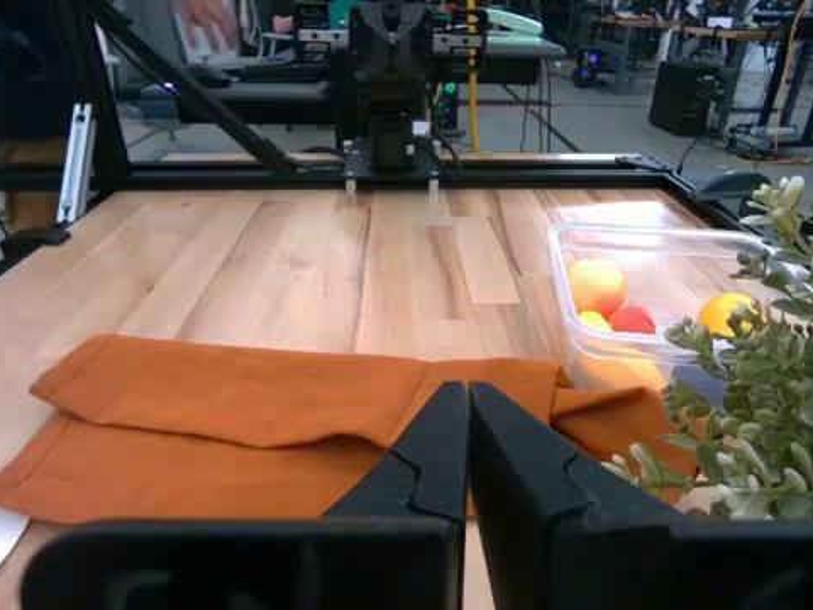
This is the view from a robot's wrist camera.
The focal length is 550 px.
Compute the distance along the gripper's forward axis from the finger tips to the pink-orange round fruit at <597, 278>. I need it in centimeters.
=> Roughly 28.8 cm ahead of the tips.
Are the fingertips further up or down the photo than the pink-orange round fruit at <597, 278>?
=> In the photo, the fingertips appear further down.
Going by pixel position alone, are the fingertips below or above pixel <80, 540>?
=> The fingertips appear above pixel <80, 540> in the image.
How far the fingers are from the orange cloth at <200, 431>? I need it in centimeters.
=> 25.2 cm from the fingertips.
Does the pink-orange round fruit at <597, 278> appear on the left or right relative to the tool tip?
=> Looks like right.
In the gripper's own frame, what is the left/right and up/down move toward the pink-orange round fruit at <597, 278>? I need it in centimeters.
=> You'd move 11.8 cm to the right and 6.3 cm down.
